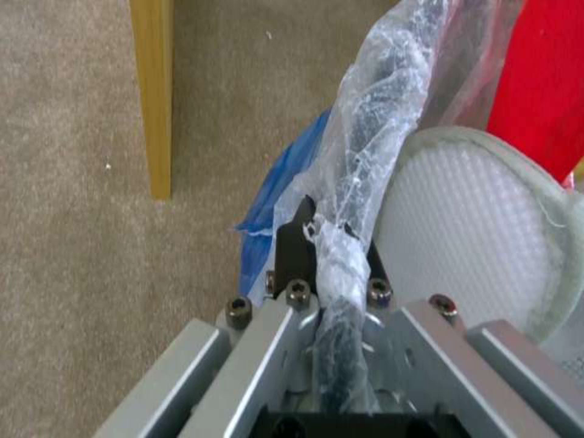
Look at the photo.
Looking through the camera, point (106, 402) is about 31 cm away.
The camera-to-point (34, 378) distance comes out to 30 cm.
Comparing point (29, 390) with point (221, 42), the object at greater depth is point (221, 42).
